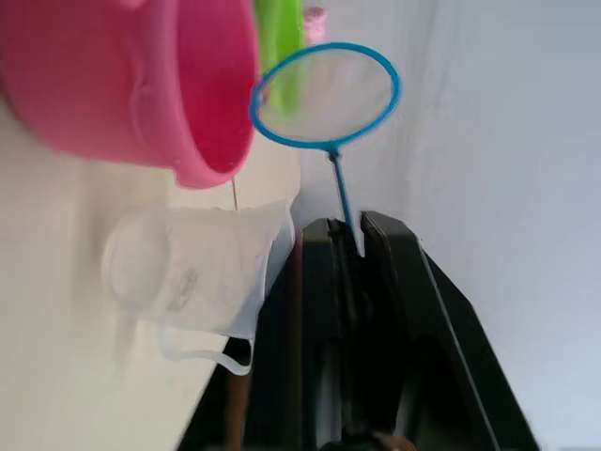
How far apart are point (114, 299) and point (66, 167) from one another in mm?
81

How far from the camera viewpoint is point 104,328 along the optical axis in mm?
212

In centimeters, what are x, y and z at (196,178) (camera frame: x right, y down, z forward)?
(-4.4, -1.8, 15.6)

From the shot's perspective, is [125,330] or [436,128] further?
[436,128]

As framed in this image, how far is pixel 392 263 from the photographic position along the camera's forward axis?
6.6 cm

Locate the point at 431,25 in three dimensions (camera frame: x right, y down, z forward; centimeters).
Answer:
(22.9, -34.6, 64.3)

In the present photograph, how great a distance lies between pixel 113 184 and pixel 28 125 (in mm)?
67

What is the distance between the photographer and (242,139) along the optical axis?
19.7 centimetres

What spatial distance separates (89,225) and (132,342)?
0.288 feet

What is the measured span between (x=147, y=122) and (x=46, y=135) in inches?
2.05

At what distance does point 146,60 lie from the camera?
113mm

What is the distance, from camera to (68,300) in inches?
7.22

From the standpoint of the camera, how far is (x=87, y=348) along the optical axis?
0.201m

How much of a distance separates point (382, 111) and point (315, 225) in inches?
4.31

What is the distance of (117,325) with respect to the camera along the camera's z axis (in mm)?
222

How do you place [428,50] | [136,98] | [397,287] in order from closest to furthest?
[397,287] < [136,98] < [428,50]

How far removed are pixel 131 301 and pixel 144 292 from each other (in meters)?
0.011

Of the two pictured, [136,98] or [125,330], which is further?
[125,330]

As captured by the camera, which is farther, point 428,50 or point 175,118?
point 428,50

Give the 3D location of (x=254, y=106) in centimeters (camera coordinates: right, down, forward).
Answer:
(-2.5, -6.1, 19.4)

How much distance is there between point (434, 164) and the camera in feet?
2.533

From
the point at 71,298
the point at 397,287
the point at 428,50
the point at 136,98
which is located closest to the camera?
the point at 397,287

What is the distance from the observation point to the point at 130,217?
0.705 ft
